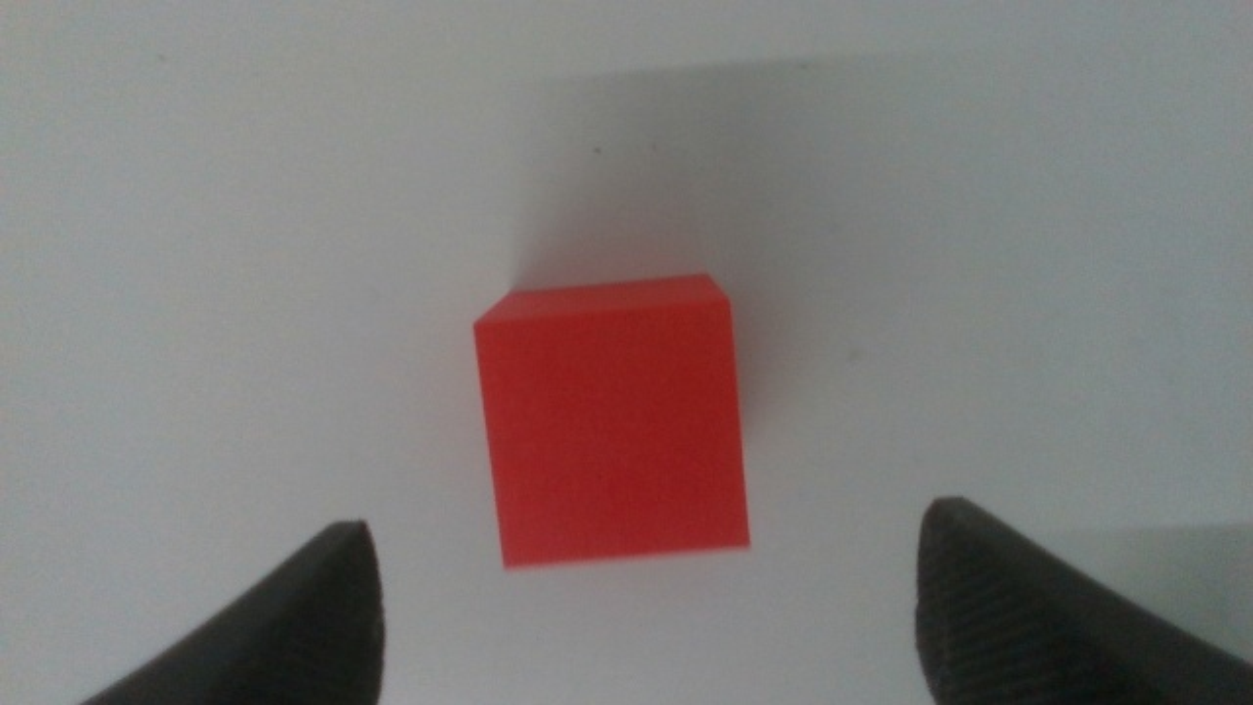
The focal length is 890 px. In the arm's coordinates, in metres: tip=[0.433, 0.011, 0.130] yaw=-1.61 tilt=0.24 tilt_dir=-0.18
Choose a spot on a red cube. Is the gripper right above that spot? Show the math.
Red cube: at (607, 359)
Where the gripper would land: (640, 486)
Gap right in the picture ≈ -0.005 m
Gap up in the picture ≈ 0.024 m
Picture right, in the arm's axes = (cos(yaw), sin(yaw)) = (cos(-1.61), sin(-1.61)) = (-0.039, -0.999)
Picture up, in the arm's axes = (-sin(yaw), cos(yaw)) = (0.999, -0.039)
Move = gap right · picture right + gap up · picture up = -0.005 · (-0.039, -0.999) + 0.024 · (0.999, -0.039) = (0.024, 0.004) m
New position = tip + move = (0.433, 0.011) + (0.024, 0.004) = (0.457, 0.015) m
Distance to move = √(0.024² + 0.004²) = 0.024 m
Lined up (within 0.02 m)? 0.024 ≥ 0.02, so no
